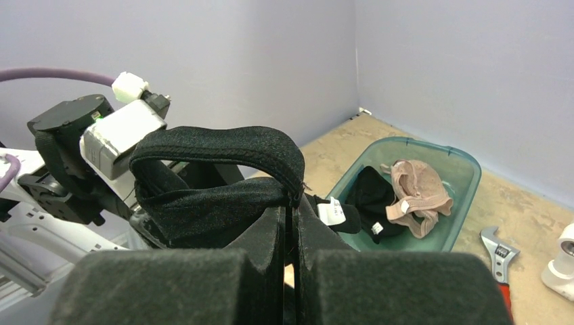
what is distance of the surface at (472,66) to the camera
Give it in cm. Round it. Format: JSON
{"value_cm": 65}

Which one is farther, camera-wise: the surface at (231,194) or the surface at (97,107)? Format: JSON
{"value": "surface at (97,107)"}

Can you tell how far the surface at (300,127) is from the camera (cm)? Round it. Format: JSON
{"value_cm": 94}

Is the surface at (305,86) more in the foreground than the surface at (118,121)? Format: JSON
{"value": false}

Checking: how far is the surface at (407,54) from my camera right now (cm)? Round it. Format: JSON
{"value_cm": 77}

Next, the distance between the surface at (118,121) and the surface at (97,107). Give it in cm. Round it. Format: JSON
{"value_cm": 6}

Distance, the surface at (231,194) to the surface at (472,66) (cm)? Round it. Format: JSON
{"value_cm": 71}

